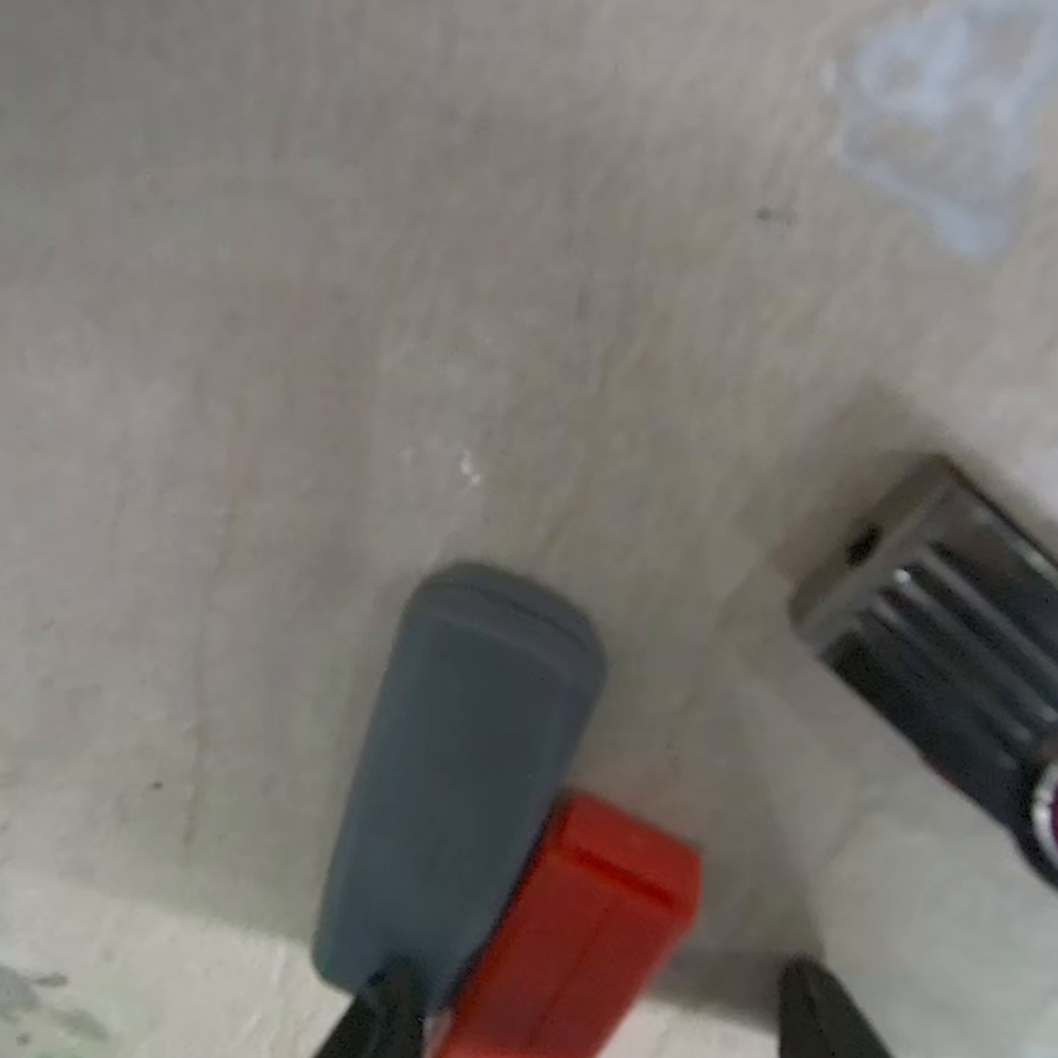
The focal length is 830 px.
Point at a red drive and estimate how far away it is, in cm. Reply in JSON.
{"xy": [601, 910], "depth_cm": 7.9}
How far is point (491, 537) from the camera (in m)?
0.073
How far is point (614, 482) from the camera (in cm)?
7.0
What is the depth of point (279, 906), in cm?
9.4
